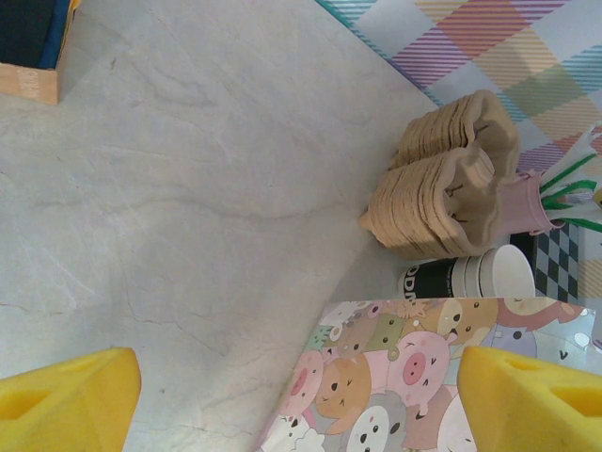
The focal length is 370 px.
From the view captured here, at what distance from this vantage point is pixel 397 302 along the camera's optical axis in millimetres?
343

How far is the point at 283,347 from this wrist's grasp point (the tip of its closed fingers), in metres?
0.323

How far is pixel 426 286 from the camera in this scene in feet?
1.525

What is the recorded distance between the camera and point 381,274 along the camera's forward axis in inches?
19.65

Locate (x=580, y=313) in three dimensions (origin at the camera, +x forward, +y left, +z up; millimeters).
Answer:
(229, -179, -54)

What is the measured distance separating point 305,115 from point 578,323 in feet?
1.180

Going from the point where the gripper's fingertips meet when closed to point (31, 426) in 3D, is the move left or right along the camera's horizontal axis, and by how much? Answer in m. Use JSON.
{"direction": "left", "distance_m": 0.043}

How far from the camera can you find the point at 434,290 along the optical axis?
45.3 centimetres

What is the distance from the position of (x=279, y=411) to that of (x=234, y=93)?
34.4cm

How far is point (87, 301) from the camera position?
0.308 m

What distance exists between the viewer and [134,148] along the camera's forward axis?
1.150 ft

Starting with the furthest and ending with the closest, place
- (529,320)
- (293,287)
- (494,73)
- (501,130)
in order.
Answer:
(494,73) > (501,130) > (293,287) > (529,320)

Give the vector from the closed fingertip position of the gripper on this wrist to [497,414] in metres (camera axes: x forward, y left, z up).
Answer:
(-0.016, -0.042, -0.004)

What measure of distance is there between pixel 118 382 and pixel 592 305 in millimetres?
970

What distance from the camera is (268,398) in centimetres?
38.2

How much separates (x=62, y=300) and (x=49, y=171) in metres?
0.109

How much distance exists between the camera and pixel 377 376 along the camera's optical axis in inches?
11.75

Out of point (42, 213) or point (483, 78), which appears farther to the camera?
point (483, 78)

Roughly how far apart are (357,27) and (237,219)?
38.5cm

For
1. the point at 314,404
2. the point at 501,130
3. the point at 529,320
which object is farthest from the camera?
the point at 501,130

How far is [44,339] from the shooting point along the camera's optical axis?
28.7 centimetres

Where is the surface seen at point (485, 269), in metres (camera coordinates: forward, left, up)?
(0.397, -0.206, -0.046)

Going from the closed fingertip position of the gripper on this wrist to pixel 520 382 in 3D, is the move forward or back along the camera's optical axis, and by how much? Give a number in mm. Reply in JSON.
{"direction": "back", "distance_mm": 23}

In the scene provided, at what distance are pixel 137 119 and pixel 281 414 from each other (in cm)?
31.8

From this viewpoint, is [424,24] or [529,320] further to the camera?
[424,24]

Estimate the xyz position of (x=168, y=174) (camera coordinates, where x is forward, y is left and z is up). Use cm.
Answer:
(36.5, 12.5, 5.2)

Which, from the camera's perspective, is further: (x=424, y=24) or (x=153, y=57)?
(x=424, y=24)
